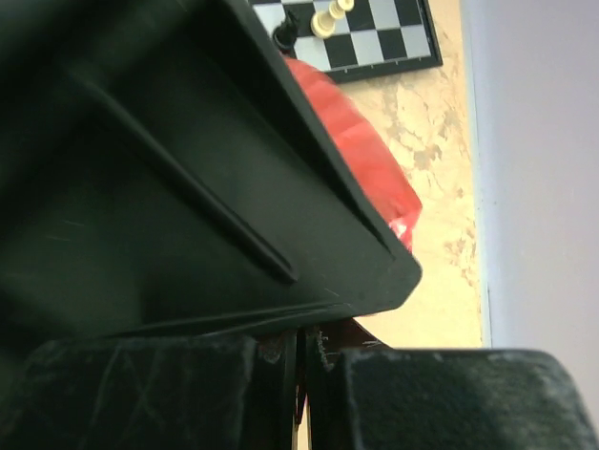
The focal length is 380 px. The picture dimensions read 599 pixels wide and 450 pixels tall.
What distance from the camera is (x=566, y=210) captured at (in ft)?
1.411

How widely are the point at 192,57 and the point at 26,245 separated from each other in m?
0.038

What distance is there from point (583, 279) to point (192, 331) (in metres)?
0.489

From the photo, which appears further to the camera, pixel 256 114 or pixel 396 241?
pixel 396 241

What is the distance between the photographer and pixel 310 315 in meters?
0.082

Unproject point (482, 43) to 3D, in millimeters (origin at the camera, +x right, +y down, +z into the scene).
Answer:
(251, -249, 511)

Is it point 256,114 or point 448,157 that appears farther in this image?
point 448,157

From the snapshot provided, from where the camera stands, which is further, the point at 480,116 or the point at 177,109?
the point at 480,116

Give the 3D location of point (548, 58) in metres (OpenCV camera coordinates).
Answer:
(0.295, -0.196, 0.437)

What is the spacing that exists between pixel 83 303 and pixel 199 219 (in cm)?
2.3

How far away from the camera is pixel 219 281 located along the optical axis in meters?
0.072

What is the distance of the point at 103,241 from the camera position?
0.061 m

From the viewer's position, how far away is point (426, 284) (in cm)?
46.4

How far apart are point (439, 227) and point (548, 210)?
13.1cm

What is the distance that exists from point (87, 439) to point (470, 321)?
53.7cm

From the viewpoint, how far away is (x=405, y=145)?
0.457 m

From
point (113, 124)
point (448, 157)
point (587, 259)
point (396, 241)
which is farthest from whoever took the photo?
point (448, 157)

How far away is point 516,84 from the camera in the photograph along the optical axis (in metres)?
0.475

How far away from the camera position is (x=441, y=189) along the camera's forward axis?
18.79 inches

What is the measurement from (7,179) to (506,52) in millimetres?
580

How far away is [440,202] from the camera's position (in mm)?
476

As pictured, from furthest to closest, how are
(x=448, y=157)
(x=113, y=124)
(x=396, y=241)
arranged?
(x=448, y=157), (x=396, y=241), (x=113, y=124)

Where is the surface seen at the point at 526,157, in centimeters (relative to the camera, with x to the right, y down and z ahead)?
(28.9, -8.6, 46.9)
